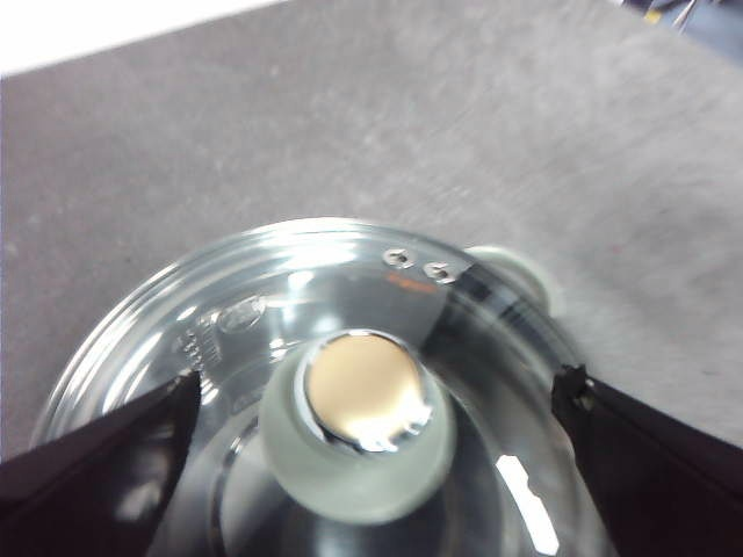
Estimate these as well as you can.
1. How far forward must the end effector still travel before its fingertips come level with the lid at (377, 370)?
4.6 cm
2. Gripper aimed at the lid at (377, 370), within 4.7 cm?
yep
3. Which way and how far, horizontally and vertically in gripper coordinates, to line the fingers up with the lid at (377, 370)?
0.1 cm to the left and 2.3 cm down
